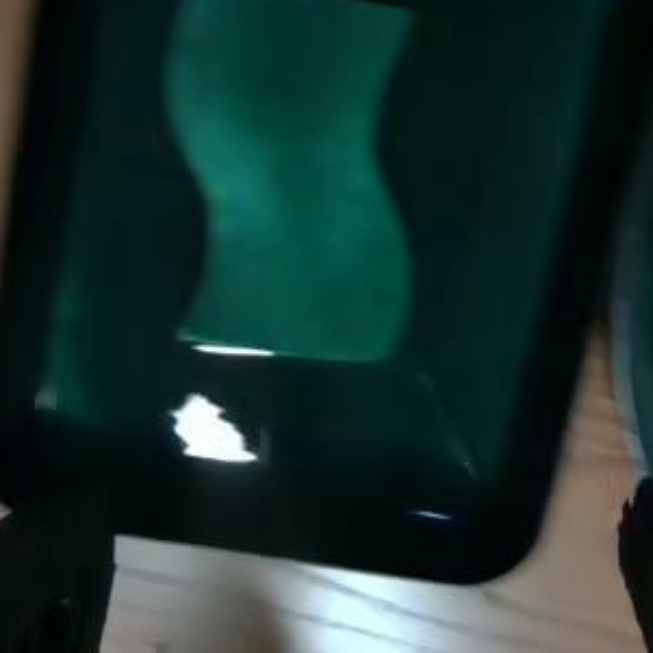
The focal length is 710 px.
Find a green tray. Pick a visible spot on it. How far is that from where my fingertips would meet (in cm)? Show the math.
Where the fingertips would meet: pixel (363, 513), depth ≈ 9.5 cm
Green tray: pixel (541, 306), depth ≈ 26.2 cm
Forward = object depth − fingertip depth = 26.2 − 9.5 = 16.7 cm
Right of the fingertips ≈ 6.4 cm
Down from the fingertips ≈ -1.8 cm
Total distance = √(forward² + right² + down²) = √(16.7² + 6.4² + (-1.8)²) = 18.0 cm
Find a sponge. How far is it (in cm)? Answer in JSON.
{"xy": [289, 176], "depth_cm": 24.6}
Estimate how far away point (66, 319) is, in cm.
24.9
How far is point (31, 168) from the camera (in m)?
0.24
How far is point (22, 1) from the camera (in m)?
0.23
